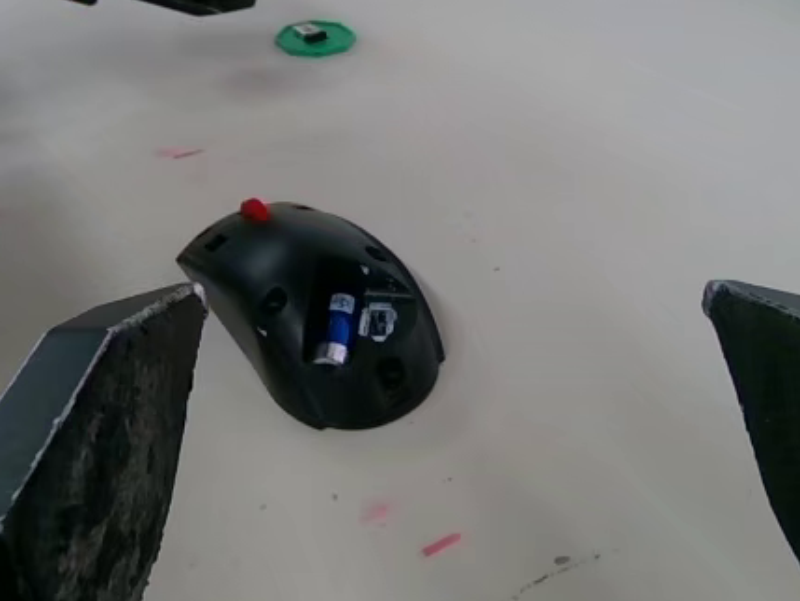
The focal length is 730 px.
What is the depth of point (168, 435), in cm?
8.8
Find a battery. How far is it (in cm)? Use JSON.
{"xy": [334, 349], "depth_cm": 22.1}
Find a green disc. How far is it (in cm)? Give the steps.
Position in the image: (342, 40)
Edge pixels: (276, 39), (355, 39)
Apparent span = 355 - 276 = 79 px
Actual span ≈ 4.8 cm
Depth = focal length * actual span / apparent span = 730 * 4.8 / 79 = 44.4 cm
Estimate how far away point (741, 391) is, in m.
0.094
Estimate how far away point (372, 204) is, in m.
0.312
